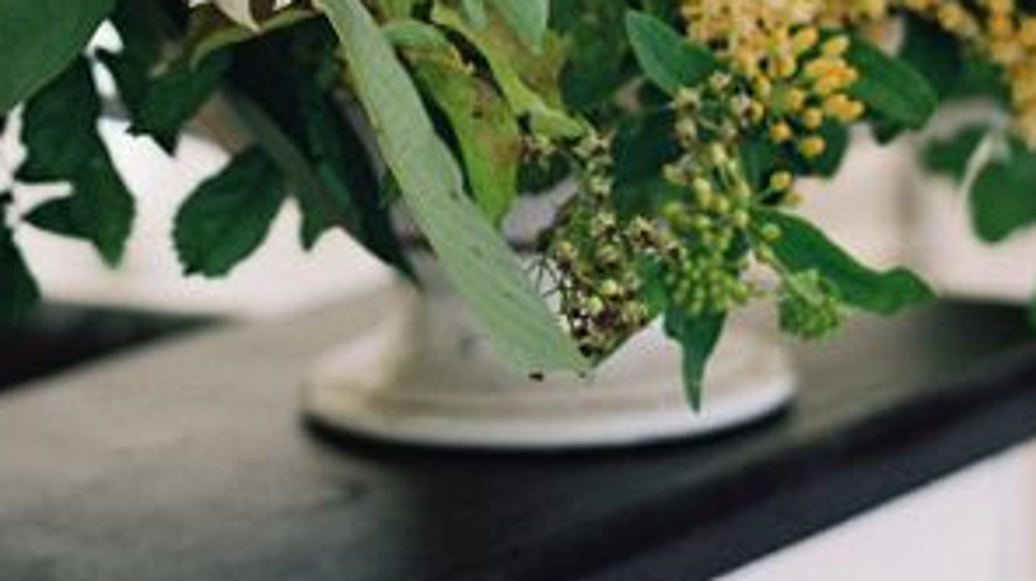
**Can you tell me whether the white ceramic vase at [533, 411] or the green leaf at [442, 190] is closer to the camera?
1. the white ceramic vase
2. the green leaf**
2. the green leaf

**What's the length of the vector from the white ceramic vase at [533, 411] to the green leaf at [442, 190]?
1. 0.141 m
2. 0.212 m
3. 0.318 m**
3. 0.318 m

